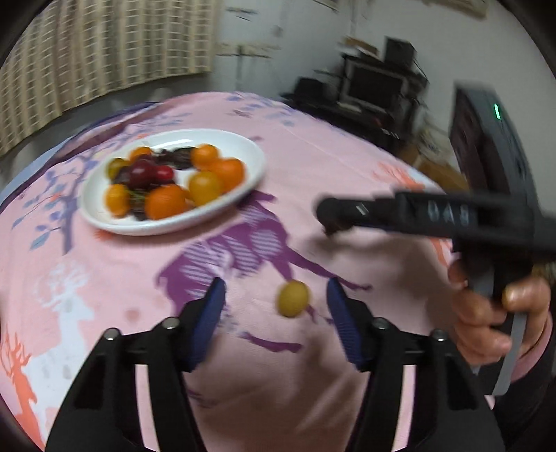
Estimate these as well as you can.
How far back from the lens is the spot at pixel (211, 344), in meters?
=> about 0.132 meters
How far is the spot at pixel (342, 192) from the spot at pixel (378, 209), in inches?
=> about 6.8 inches
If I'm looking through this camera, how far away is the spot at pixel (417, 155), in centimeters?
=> about 98.6 centimeters
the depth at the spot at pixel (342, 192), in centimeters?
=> about 27.5 centimeters
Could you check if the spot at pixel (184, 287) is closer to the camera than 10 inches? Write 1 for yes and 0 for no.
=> 1
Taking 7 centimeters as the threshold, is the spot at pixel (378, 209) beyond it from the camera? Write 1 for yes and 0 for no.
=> 1
